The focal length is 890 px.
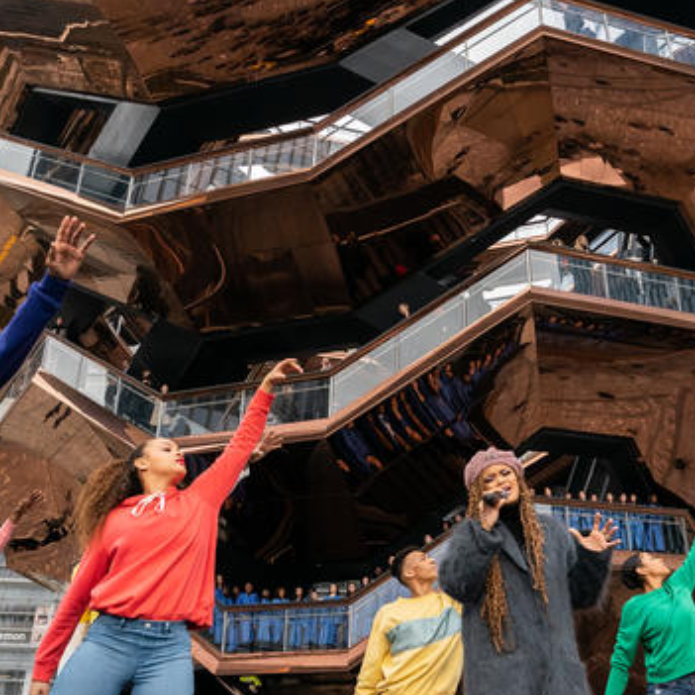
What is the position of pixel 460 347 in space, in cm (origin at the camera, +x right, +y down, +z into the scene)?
(181, 0, 1421)

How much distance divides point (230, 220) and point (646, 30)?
8.30 meters

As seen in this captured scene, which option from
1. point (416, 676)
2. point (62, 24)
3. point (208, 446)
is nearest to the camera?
point (416, 676)

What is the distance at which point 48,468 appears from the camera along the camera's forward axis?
1674 cm

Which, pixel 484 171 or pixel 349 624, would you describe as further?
pixel 484 171

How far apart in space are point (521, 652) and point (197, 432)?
13397mm

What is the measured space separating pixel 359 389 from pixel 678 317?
539cm

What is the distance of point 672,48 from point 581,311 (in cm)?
516

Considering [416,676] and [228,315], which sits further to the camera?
[228,315]

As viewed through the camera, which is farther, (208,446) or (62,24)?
(62,24)

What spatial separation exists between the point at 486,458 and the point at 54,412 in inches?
522

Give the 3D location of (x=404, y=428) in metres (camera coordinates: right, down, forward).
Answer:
(1.00, 1.41, 15.41)

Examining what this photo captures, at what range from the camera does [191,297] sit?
762 inches

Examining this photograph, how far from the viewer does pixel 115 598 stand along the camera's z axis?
11.4ft

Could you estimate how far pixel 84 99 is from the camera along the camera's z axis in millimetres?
21633

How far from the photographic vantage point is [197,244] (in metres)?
18.1

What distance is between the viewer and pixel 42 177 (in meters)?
18.0

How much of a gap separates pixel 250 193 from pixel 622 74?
6.94 metres

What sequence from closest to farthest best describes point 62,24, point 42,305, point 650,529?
point 42,305
point 650,529
point 62,24

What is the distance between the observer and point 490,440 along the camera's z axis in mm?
15769

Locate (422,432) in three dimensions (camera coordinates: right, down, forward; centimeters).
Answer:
(132, 149, 1552)

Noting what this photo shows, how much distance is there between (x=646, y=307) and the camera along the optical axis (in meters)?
14.3

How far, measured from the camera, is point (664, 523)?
1349 cm
